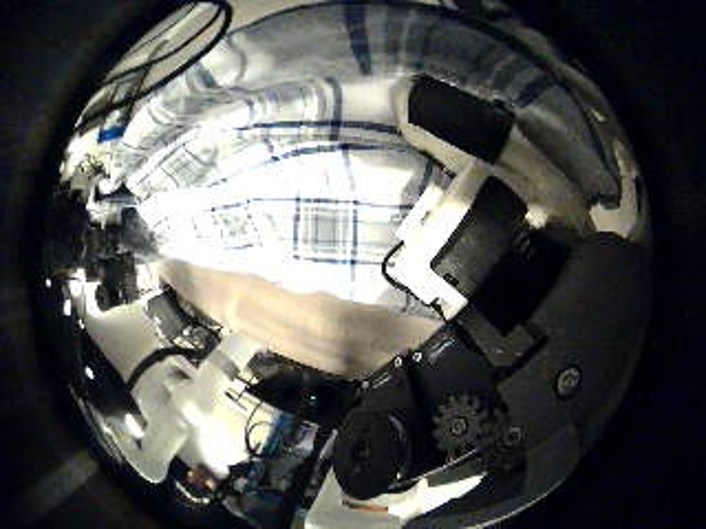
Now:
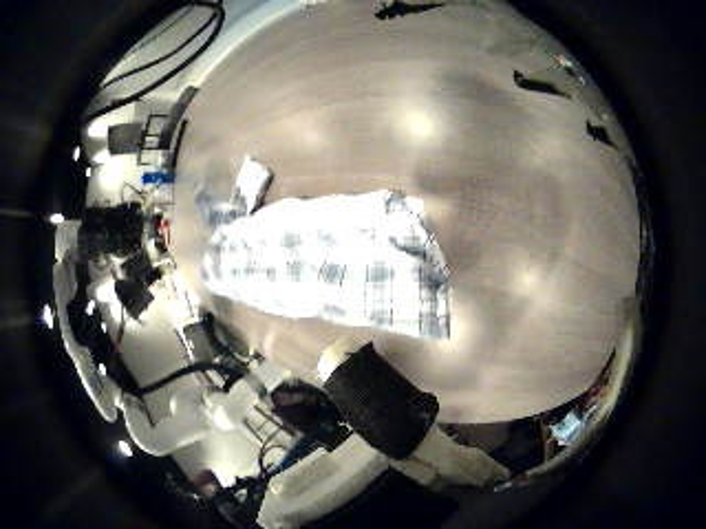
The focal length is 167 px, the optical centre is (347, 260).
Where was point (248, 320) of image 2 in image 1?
[200, 282]
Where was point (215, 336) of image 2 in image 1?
[179, 305]
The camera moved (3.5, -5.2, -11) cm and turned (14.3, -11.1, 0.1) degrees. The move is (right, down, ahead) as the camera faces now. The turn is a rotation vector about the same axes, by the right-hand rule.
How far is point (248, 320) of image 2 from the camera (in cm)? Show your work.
Match in image 1: (200, 282)
Lens distortion: too large to triangulate
Estimated depth ≈ 41.5 cm
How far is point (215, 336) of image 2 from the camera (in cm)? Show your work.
Match in image 1: (179, 305)
Lens distortion: too large to triangulate
Estimated depth ≈ 131.3 cm
